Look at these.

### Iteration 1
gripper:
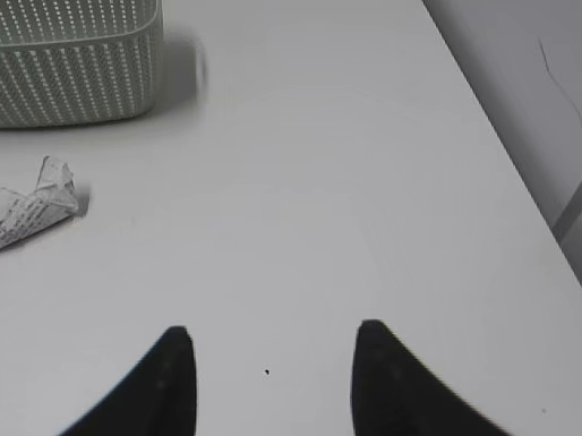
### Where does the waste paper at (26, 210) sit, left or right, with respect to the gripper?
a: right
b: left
b


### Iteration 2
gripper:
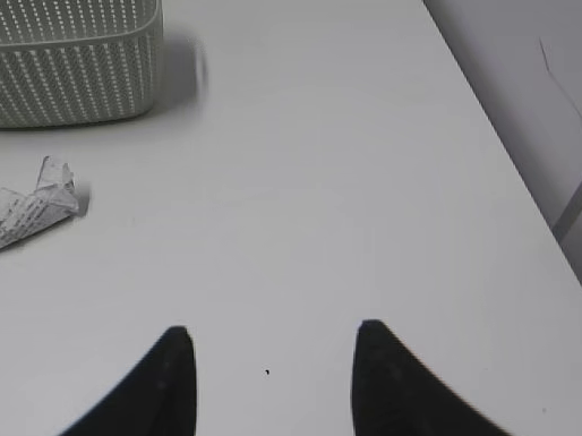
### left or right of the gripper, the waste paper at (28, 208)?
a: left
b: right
a

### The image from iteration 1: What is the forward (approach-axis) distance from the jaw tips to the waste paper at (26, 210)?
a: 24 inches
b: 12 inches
b


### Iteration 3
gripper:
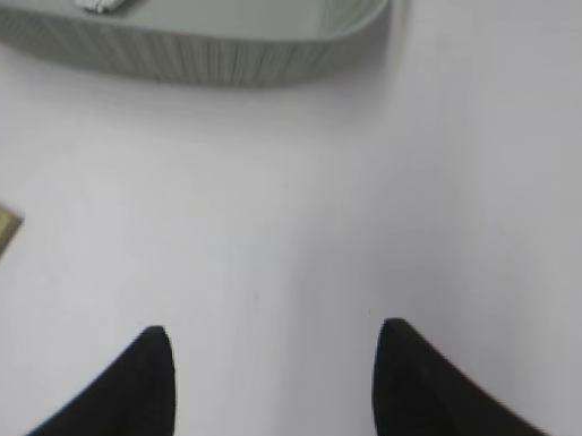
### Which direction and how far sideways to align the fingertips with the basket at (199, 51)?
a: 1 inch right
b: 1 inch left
b

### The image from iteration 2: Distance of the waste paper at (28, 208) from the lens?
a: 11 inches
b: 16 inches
b

